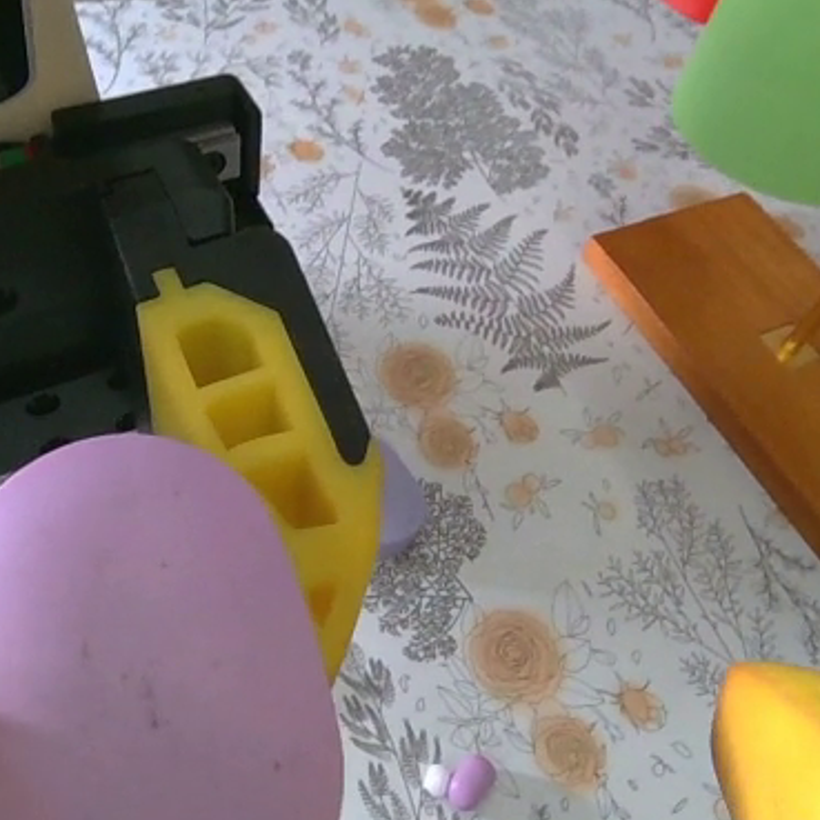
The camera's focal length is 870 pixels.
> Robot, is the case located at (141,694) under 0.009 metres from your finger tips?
no
